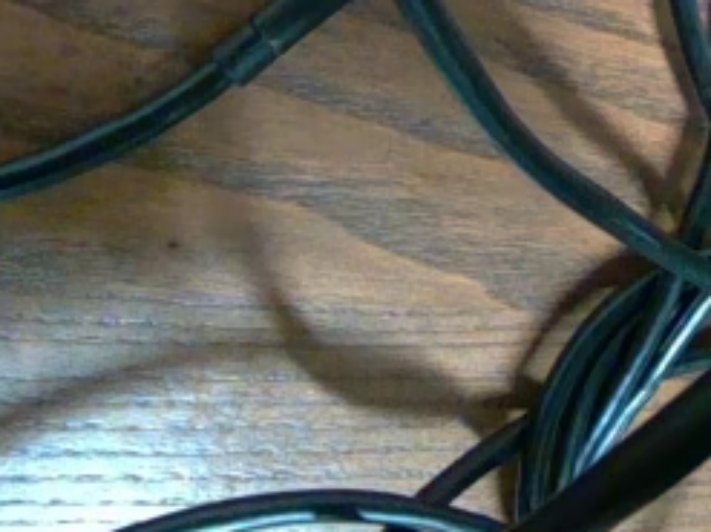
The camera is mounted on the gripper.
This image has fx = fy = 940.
Let me know the depth of the spot at pixel <588, 142>. Answer in millimetres. A rough figure will do. Spell it out.
One hundred fifty-four millimetres.
Checking: how far is the spot at pixel <522, 464> from my camera right now, in millimetres? A rough figure will do. Spell it out.
One hundred fifty-six millimetres.
So is the spot at pixel <505, 96> further from the camera than 200 millimetres, would you say?
No.
I'd like to know the distance between the spot at pixel <398, 231> and the spot at pixel <522, 464>. Answer in millimetres. A rough figure will do. Spell it out.
Forty-five millimetres.
